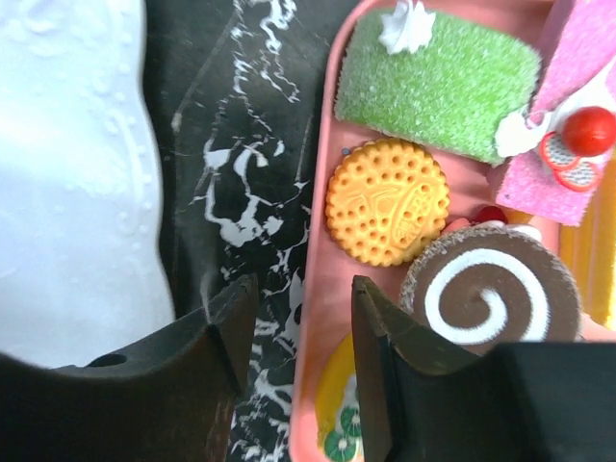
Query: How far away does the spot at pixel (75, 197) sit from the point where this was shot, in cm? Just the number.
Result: 16.3
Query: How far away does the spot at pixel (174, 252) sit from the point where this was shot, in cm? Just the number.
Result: 17.2
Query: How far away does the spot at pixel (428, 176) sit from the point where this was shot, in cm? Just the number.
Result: 15.2
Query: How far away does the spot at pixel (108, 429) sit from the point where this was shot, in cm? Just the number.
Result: 5.4
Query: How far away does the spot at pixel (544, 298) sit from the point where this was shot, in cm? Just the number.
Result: 13.6
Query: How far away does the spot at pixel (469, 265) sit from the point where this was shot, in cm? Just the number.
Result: 14.4
